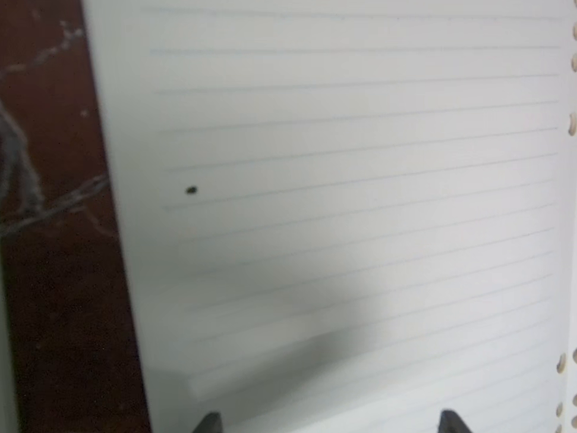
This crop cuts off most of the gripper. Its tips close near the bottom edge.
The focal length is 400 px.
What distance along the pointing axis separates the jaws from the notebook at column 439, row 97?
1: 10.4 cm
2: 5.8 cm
2
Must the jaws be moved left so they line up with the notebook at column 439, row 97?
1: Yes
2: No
2
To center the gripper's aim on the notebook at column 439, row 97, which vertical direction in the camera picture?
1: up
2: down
1
